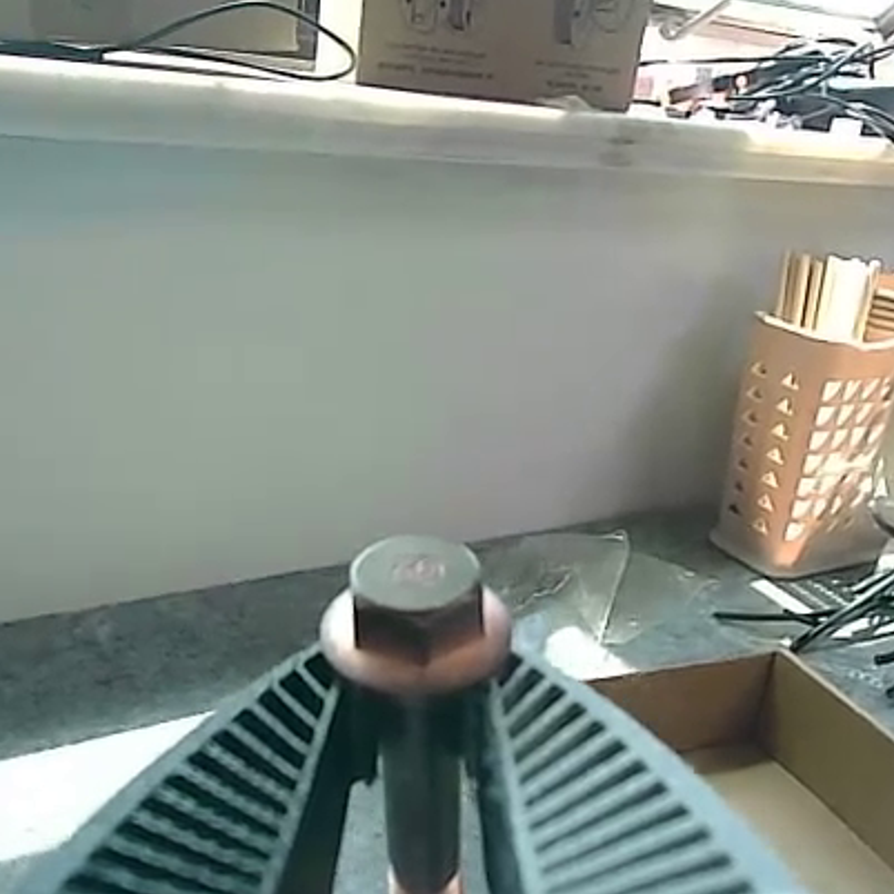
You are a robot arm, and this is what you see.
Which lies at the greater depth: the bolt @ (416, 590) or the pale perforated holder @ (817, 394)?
pale perforated holder

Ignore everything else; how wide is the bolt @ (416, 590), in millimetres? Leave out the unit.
16

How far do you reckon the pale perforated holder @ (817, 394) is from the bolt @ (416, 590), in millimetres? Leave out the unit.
534

